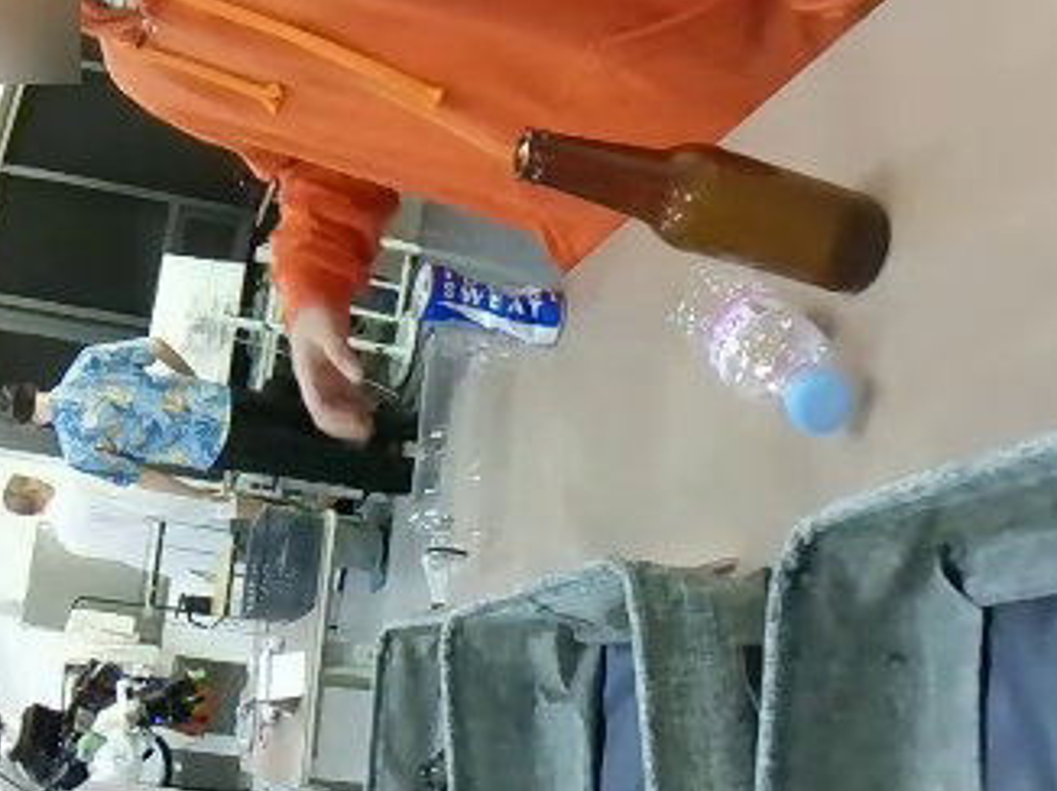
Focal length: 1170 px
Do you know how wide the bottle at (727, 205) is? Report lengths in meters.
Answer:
Approximately 0.049 meters.
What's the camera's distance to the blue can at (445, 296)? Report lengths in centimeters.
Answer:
About 102.4 centimeters.
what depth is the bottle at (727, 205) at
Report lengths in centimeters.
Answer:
That's 54.1 centimeters.
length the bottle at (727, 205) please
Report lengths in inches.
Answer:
It's about 7.6 inches long.
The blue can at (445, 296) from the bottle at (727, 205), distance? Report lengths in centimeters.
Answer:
Approximately 51.7 centimeters.
